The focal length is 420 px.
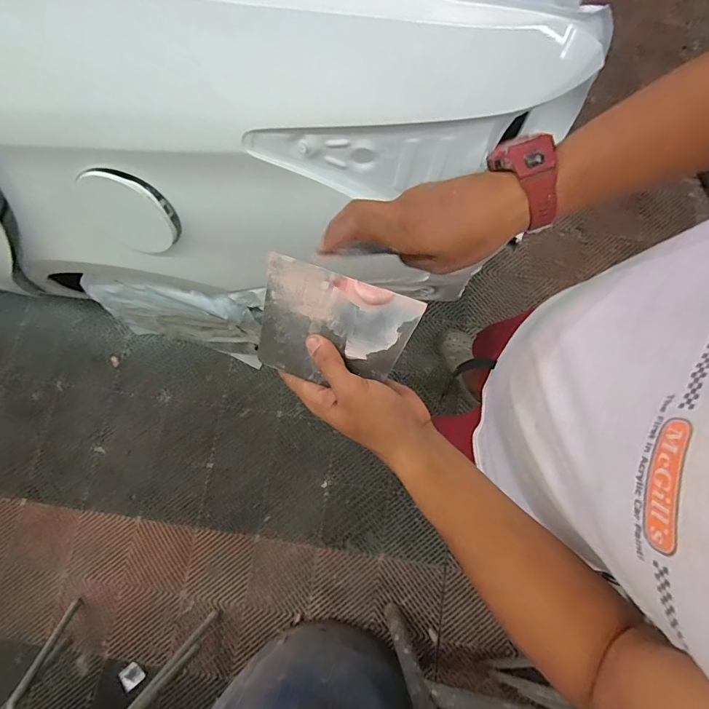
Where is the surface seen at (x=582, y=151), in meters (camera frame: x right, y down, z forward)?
(0.184, -0.164, 0.343)

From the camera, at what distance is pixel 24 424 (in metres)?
1.494

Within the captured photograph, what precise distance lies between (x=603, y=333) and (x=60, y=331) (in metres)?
1.743

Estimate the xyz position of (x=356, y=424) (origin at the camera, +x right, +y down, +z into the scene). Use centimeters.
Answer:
(0.1, 5.7, 34.7)

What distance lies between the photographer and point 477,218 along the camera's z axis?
0.359m

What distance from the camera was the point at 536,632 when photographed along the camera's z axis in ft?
1.040

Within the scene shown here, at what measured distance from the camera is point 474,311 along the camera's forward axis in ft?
4.948

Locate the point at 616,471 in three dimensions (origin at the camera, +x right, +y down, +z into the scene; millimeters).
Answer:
(162, 73, 263)

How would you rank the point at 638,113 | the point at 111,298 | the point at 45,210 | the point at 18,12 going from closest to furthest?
the point at 638,113, the point at 18,12, the point at 45,210, the point at 111,298

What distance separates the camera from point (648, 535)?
0.758 feet

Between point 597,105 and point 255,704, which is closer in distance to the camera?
point 255,704

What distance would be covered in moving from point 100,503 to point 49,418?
1.194 ft

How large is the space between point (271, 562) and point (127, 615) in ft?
1.576

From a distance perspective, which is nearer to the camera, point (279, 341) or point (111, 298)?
point (279, 341)

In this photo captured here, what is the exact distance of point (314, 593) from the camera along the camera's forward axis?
1328 mm

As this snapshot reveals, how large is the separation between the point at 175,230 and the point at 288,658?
3.111ft

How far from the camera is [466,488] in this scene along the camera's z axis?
13.96 inches

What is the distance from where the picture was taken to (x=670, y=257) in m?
0.318

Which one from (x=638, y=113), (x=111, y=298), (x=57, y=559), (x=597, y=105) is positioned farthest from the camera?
(x=597, y=105)

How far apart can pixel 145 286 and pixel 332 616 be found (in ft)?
3.570

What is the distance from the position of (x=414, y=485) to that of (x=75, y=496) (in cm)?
150.4

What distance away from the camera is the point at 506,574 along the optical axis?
1.090 feet

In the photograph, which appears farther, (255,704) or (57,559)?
(57,559)
